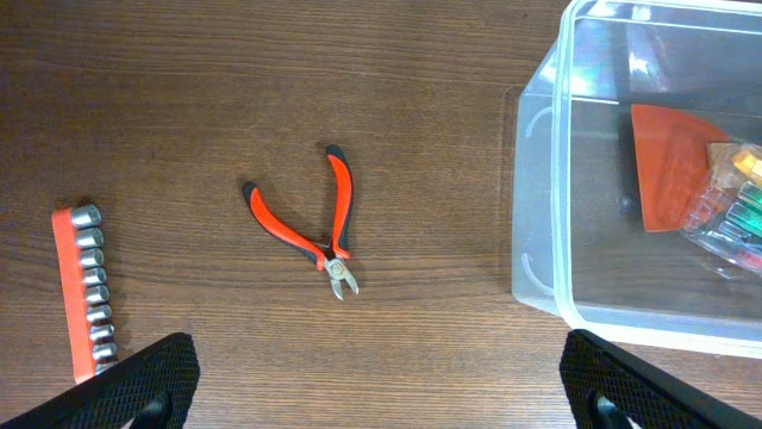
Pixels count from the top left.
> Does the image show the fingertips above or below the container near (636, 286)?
Below
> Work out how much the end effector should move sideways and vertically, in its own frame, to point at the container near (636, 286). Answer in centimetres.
Right by 18.7 cm, down by 9.9 cm
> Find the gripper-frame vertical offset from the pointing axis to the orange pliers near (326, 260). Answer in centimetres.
Down by 7.6 cm
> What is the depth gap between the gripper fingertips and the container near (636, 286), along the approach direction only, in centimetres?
About 16.1 cm
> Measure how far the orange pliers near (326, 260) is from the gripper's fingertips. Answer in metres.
About 0.181 m
